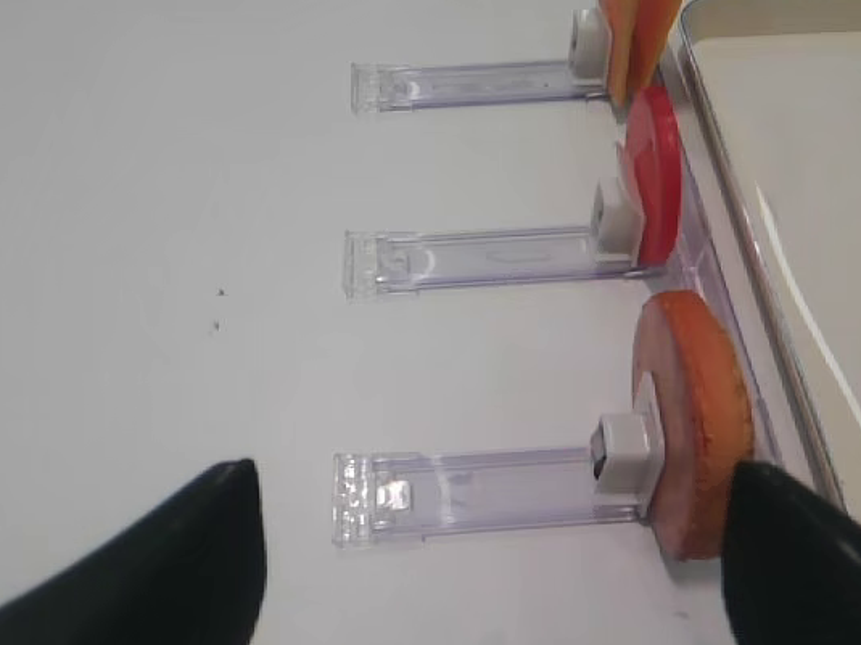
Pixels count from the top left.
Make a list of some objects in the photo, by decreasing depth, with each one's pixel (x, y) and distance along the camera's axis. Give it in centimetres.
- clear plastic rail: [374, 87], 48.9 cm
- clear plastic rail: [377, 262], 40.5 cm
- clear plastic rail: [377, 497], 33.1 cm

